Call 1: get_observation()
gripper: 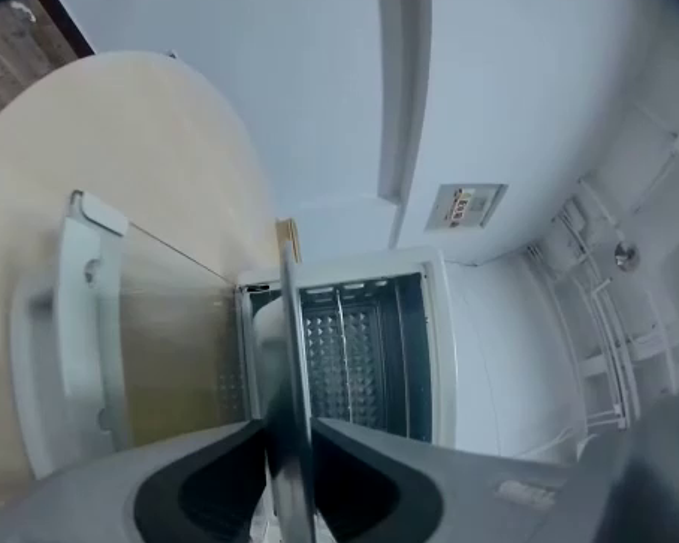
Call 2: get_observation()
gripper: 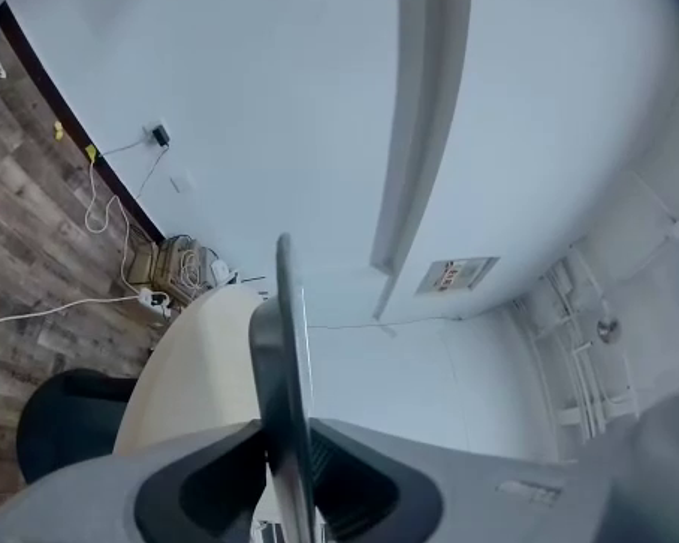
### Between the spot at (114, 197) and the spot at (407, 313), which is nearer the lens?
the spot at (114, 197)

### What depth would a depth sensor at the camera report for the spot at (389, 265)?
1.683 m

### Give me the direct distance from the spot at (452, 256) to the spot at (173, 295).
1.678 m

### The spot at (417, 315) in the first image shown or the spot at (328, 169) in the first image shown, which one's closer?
the spot at (417, 315) in the first image shown

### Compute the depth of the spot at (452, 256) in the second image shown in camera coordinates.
1.482 m

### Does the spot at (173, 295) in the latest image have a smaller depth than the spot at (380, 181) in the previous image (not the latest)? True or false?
true

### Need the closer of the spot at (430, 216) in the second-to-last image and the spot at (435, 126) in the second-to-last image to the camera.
the spot at (435, 126) in the second-to-last image

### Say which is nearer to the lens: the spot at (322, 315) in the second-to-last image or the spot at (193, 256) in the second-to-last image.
the spot at (193, 256) in the second-to-last image

